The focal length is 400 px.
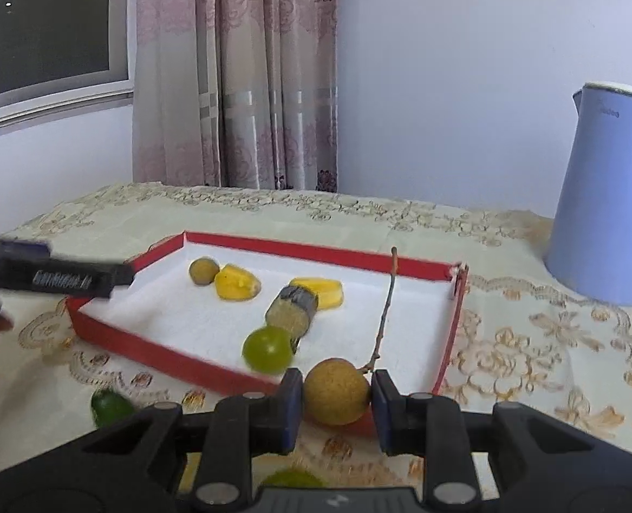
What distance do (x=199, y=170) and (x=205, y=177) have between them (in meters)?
0.048

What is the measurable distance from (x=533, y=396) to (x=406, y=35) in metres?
1.187

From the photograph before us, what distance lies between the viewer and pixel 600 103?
0.317 metres

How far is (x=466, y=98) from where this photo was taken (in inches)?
41.71

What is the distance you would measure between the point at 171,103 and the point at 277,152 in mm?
345

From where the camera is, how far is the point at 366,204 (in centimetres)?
63.4

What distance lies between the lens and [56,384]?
268 millimetres

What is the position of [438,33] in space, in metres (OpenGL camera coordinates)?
(0.358, 0.678, -1.041)

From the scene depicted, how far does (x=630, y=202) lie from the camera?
0.317 m

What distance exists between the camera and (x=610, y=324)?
0.316m

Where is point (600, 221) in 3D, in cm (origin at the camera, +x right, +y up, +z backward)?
(29.6, 4.1, -34.5)

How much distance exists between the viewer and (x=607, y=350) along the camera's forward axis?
279 millimetres

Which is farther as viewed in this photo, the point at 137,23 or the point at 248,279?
the point at 137,23

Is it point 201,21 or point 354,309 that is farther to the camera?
point 201,21

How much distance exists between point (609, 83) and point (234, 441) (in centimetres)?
44.5

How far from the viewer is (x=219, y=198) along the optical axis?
69.5cm

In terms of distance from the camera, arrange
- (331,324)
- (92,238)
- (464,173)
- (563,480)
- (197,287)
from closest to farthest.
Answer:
1. (563,480)
2. (331,324)
3. (197,287)
4. (92,238)
5. (464,173)

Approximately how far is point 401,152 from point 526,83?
476 mm

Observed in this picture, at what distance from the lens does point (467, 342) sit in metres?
0.309

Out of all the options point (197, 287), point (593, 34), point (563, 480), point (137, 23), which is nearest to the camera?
point (563, 480)

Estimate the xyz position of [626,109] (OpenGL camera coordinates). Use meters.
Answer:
(0.302, 0.152, -0.291)

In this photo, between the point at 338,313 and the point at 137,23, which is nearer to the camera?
the point at 338,313

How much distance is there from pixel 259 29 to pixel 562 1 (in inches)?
32.08
